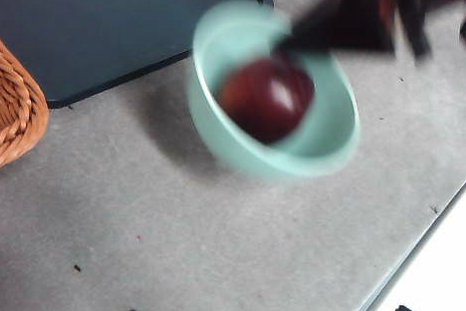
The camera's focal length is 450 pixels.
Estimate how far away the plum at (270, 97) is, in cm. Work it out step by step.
True size ≈ 5.6 cm
Edges: (240, 67), (298, 125)
Size in pixels = √((298 − 240)² + (125 − 67)²) = 82 px
Distance from the camera = focal length × true size ÷ size in pixels = 450 × 5.6 ÷ 82 = 30.7 cm
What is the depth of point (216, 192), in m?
0.349
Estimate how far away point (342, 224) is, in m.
0.385
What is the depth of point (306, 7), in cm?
49.0
